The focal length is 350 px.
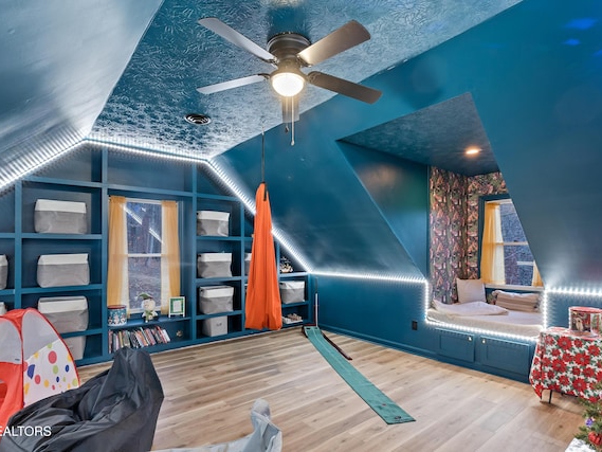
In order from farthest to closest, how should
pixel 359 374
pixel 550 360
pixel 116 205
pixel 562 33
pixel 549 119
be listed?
1. pixel 116 205
2. pixel 359 374
3. pixel 550 360
4. pixel 549 119
5. pixel 562 33

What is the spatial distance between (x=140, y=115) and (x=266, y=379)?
287 cm

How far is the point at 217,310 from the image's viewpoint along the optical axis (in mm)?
4767

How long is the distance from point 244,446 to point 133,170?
420 centimetres

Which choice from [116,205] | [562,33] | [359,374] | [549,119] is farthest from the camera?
[116,205]

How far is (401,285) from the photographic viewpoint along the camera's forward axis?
4727 millimetres

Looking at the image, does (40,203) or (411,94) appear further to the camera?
(40,203)

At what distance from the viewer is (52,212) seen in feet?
12.3

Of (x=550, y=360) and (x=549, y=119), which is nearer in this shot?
(x=549, y=119)

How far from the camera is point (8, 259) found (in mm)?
3690

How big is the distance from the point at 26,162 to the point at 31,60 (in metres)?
2.54

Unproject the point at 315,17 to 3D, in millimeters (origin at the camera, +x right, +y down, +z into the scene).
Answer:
(83, -1194, 2027)

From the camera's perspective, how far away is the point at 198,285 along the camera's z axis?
4.90m

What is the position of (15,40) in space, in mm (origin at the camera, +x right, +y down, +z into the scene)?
(-1036, -671, 1261)

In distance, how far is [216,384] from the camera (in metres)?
3.42

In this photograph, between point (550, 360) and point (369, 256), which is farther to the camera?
point (369, 256)

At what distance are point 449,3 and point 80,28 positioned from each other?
1.86 metres

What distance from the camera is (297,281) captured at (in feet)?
19.7

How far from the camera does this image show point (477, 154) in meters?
4.12

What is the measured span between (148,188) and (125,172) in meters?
0.42

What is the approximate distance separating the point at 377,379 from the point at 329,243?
206 centimetres

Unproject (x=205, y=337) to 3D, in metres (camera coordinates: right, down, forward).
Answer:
(-1.30, 1.51, 4.79)

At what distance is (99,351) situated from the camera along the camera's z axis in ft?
13.4
